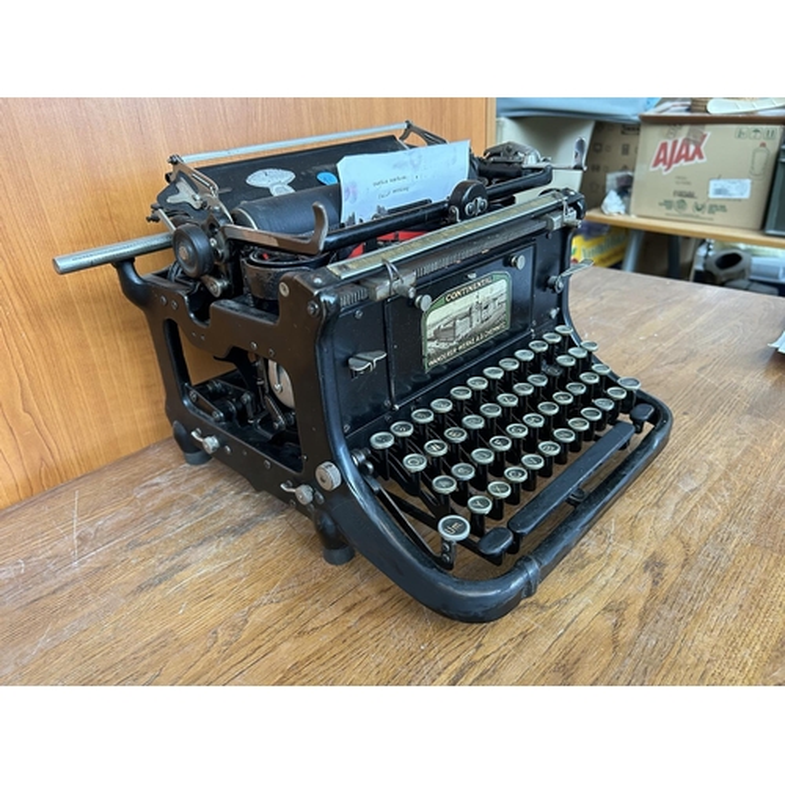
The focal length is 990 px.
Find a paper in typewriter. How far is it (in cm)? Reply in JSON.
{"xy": [399, 179], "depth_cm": 68.7}
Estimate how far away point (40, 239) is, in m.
0.72
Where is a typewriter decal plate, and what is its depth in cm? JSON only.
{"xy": [465, 317], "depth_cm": 72.2}
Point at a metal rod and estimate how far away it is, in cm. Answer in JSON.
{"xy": [289, 143], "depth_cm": 81.1}
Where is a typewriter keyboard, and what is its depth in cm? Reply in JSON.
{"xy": [506, 448], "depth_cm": 68.2}
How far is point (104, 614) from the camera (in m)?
0.64
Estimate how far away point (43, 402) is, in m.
0.75
